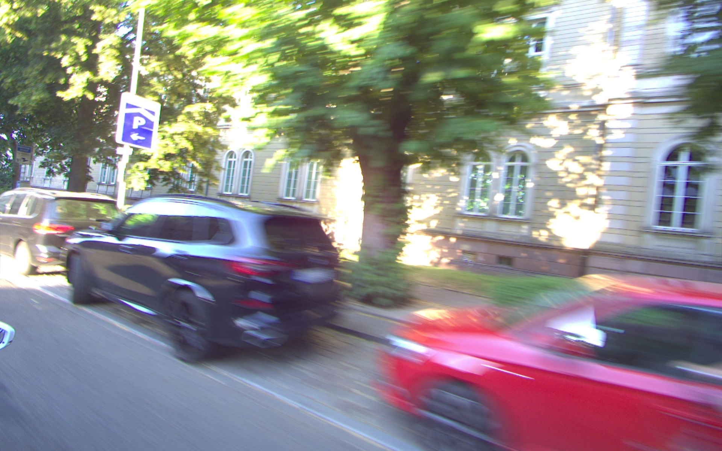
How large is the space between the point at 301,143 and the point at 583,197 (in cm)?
1436

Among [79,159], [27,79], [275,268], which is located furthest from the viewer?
[79,159]

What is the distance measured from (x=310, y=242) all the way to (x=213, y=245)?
1041mm

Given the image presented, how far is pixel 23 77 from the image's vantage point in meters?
11.6

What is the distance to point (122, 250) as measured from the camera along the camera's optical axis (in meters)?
4.84

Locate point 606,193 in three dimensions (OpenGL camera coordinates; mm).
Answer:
(10212, 1687, -15551)

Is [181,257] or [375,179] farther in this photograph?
[375,179]

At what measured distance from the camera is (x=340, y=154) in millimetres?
9555

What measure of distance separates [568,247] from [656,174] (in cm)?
420

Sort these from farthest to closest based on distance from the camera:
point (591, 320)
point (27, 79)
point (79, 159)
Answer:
point (79, 159) → point (27, 79) → point (591, 320)

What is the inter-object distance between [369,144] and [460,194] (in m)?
13.9

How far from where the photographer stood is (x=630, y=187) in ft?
50.0

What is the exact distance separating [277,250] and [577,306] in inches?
104

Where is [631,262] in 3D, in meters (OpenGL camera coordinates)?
(10.81, -1.03, -14.93)

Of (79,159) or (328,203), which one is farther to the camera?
(328,203)

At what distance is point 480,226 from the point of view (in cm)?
1868

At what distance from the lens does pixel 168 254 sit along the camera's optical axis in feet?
13.7

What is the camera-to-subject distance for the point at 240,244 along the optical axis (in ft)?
12.3

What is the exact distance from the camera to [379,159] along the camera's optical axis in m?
6.33

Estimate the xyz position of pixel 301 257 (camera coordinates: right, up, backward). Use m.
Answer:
(-0.68, -0.23, -4.09)

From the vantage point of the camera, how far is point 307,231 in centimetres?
437

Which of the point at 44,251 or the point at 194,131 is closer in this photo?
the point at 44,251

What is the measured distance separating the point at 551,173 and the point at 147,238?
17.3m
